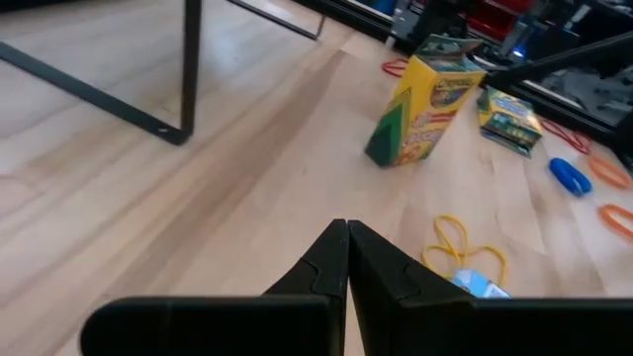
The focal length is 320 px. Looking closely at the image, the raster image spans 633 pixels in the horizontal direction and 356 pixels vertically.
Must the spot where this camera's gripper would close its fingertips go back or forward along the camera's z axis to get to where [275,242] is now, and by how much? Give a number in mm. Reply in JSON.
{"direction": "forward", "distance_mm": 92}

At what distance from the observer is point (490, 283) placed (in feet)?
0.64

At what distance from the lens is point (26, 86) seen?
0.745 ft

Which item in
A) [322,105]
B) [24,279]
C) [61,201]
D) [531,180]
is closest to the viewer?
[24,279]

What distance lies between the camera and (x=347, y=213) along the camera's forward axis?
239mm

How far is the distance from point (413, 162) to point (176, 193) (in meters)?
0.22

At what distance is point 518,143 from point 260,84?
1.097 ft

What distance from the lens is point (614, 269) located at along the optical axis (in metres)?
0.29

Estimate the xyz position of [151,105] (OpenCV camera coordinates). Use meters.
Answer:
(-0.134, -0.061, 0.255)

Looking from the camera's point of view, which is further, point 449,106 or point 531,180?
point 531,180

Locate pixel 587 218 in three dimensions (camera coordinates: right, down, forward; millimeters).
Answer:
(294, 41, 346)

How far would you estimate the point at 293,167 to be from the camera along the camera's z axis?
255 mm

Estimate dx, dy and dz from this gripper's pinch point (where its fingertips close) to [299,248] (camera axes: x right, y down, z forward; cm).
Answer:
(-2.3, 2.4, 9.4)

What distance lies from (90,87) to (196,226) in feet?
0.51

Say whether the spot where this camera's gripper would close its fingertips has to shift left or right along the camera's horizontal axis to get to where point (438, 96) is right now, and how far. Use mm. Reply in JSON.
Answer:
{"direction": "right", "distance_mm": 84}

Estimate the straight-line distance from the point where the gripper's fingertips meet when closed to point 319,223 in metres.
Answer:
0.11

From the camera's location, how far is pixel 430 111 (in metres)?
0.26

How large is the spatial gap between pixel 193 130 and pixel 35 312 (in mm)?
138

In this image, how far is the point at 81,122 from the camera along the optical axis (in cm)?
22.0

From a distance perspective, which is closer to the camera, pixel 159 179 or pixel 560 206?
pixel 159 179

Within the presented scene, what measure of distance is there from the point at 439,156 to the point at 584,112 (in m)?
0.41

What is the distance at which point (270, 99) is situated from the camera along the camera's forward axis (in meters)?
0.31

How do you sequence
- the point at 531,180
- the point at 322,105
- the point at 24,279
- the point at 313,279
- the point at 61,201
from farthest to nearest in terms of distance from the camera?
the point at 531,180 > the point at 322,105 > the point at 61,201 > the point at 24,279 > the point at 313,279

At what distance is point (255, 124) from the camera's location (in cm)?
27.9

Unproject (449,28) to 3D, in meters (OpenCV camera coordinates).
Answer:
(0.213, -0.249, 0.518)

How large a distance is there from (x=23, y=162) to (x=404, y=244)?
0.25 m

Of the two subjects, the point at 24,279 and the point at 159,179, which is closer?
the point at 24,279
